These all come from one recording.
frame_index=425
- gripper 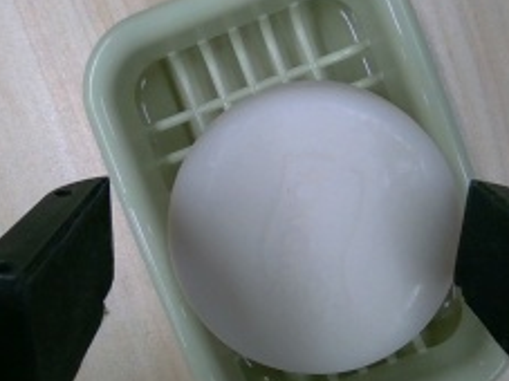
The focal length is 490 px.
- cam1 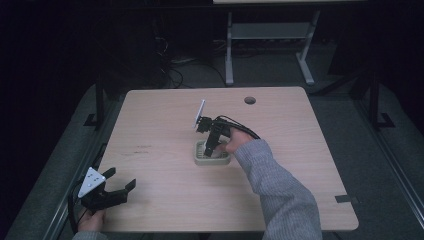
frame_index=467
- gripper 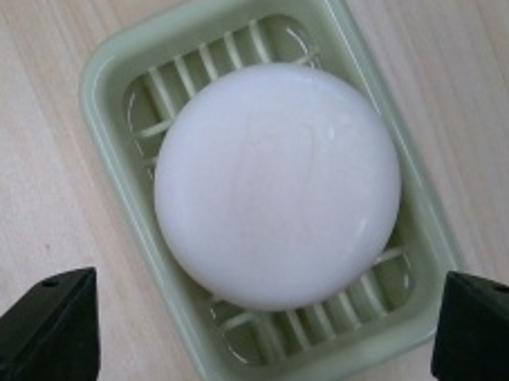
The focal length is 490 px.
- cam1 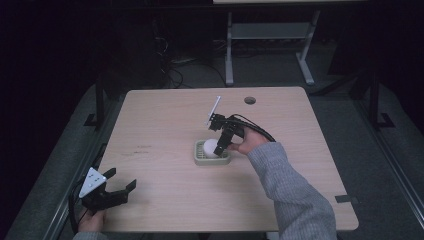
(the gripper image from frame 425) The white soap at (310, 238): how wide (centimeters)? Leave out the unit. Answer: 5.8
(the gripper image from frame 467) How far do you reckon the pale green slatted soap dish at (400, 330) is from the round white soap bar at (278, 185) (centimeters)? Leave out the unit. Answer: 6.1
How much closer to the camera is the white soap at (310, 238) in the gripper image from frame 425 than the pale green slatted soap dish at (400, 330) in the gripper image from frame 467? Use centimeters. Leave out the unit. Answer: 4.5
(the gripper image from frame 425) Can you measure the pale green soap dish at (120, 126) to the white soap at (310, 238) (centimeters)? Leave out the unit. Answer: 5.6
